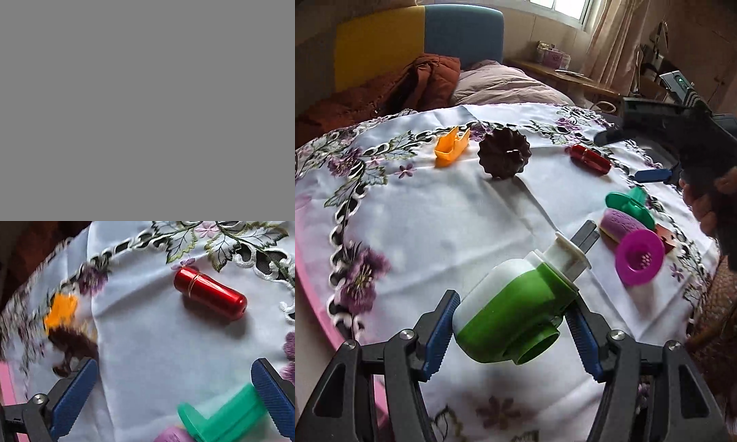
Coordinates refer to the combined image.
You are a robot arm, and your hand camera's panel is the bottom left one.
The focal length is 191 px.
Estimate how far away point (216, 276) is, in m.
0.188
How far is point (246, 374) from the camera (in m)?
0.144
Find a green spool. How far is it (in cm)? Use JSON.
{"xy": [221, 424], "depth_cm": 10.7}
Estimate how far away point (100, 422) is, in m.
0.176
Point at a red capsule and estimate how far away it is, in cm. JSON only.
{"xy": [211, 291], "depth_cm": 16.2}
